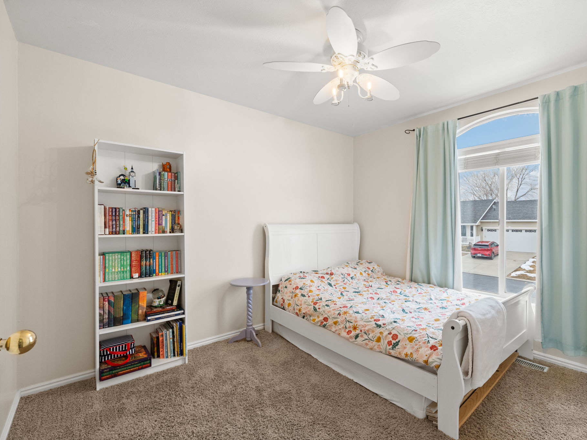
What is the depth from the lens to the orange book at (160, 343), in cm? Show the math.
Opposite edges: (159, 328), (162, 358)
Real span across the view ~ 25.6 cm
Apparent span = sqrt((162 - 159)**2 + (358 - 328)**2) = 30 px
Focal length ~ 300 px
Distance from the camera = focal length * real span / apparent span = 300 * 25.6 / 30 = 256.0 cm
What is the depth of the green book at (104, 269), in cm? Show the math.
Opposite edges: (104, 254), (103, 282)
Real span across the view ~ 21.1 cm
Apparent span = sqrt((104 - 103)**2 + (282 - 254)**2) = 28 px
Distance from the camera = focal length * real span / apparent span = 300 * 21.1 / 28 = 226.1 cm
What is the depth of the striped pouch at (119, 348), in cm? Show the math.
Opposite edges: (99, 350), (135, 350)
Real span across the view ~ 27.9 cm
Apparent span = 135 - 99 = 36 px
Distance from the camera = focal length * real span / apparent span = 300 * 27.9 / 36 = 232.5 cm
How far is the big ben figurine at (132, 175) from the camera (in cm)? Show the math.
Opposite edges: (132, 165), (137, 189)
Real span across the view ~ 20.4 cm
Apparent span = sqrt((137 - 132)**2 + (189 - 165)**2) = 25 px
Distance from the camera = focal length * real span / apparent span = 300 * 20.4 / 25 = 244.8 cm
